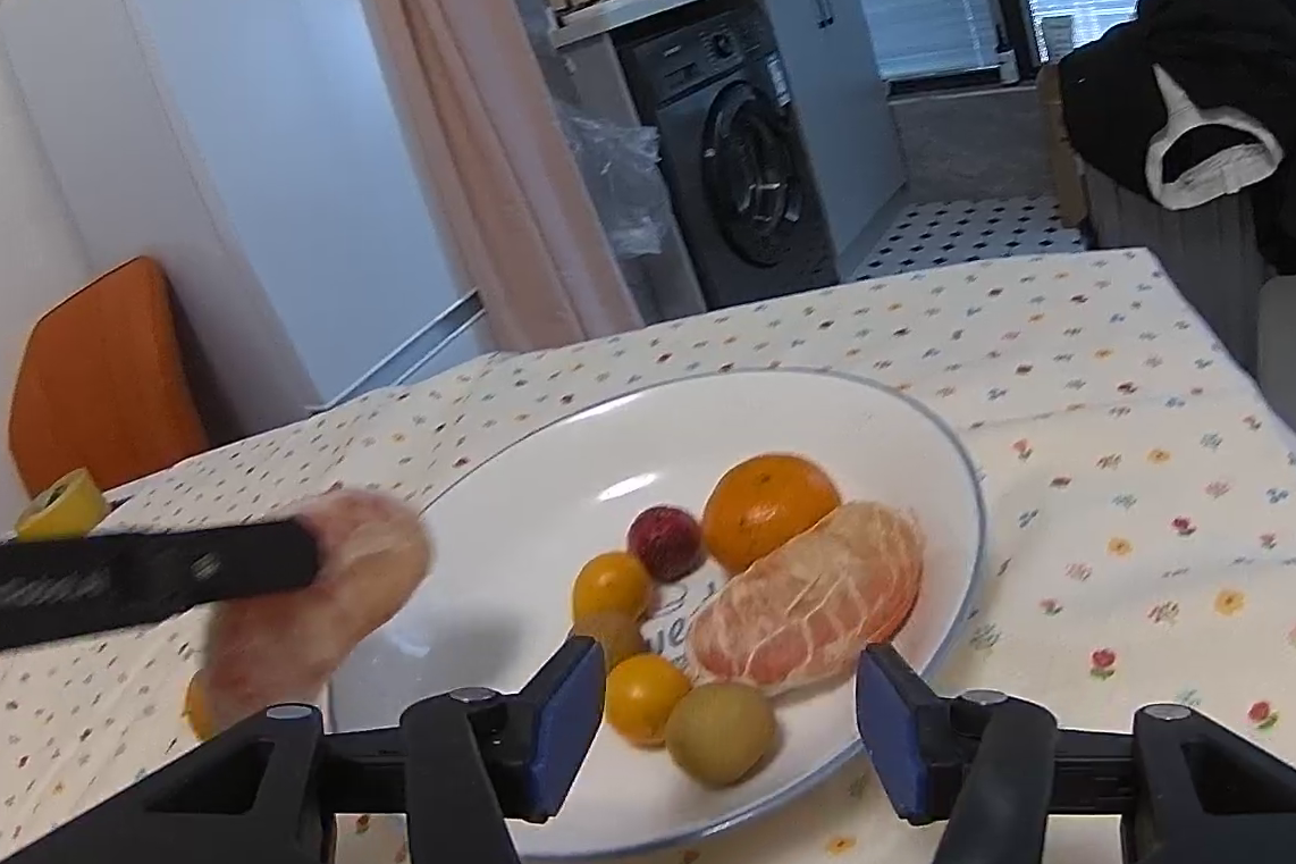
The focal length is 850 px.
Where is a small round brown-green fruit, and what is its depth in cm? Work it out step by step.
Location: (724, 728)
Endpoints: (685, 771), (758, 691)
Span in pixels = √((758 − 685)² + (771 − 691)²) = 108 px
Physical span ≈ 2.7 cm
Depth = focal length × physical span ÷ span in pixels = 850 × 2.7 ÷ 108 = 21.2 cm
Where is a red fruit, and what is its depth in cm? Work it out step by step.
Location: (667, 538)
Endpoints: (642, 512), (693, 569)
Span in pixels = √((693 − 642)² + (569 − 512)²) = 76 px
Physical span ≈ 2.5 cm
Depth = focal length × physical span ÷ span in pixels = 850 × 2.5 ÷ 76 = 28.0 cm
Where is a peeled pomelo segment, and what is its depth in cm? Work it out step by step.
Location: (838, 589)
Endpoints: (713, 677), (921, 539)
Span in pixels = √((921 − 713)² + (677 − 539)²) = 250 px
Physical span ≈ 6.8 cm
Depth = focal length × physical span ÷ span in pixels = 850 × 6.8 ÷ 250 = 23.1 cm
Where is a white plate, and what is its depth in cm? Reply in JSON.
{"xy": [561, 497], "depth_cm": 31.3}
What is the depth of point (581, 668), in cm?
11.8
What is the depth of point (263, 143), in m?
0.914
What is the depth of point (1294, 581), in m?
0.184
